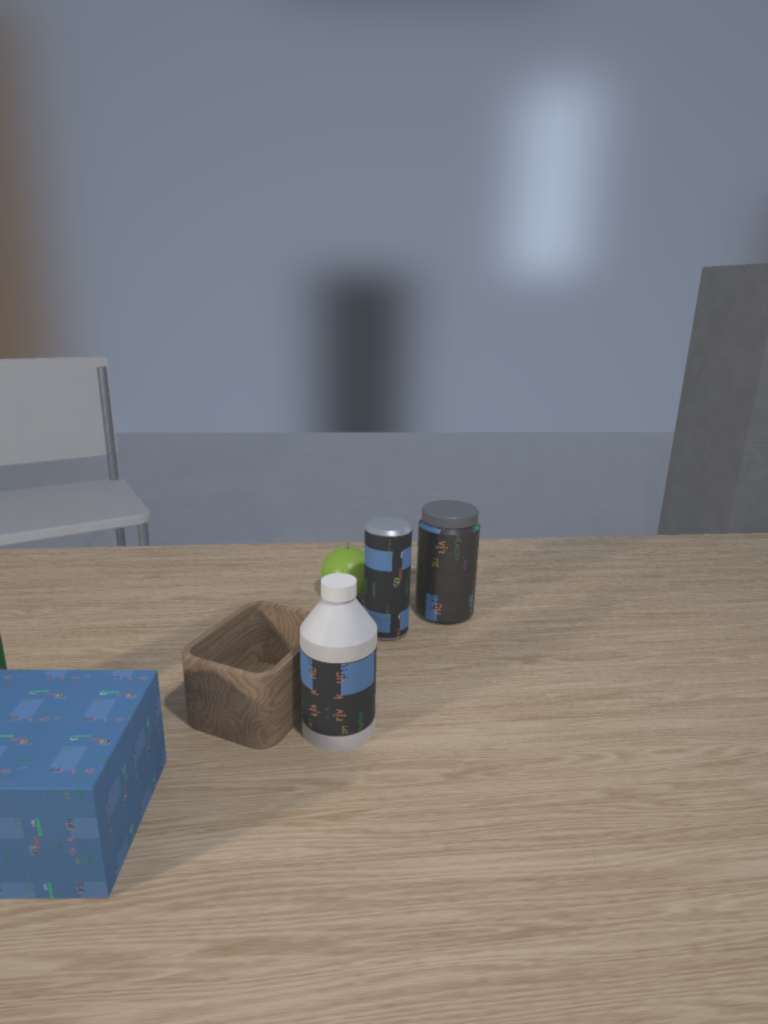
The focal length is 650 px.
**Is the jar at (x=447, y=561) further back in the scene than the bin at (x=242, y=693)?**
yes

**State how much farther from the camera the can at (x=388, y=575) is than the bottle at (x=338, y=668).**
roughly 0.176 meters

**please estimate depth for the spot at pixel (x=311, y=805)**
roughly 0.502 meters

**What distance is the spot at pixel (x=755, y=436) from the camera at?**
roughly 1.732 meters

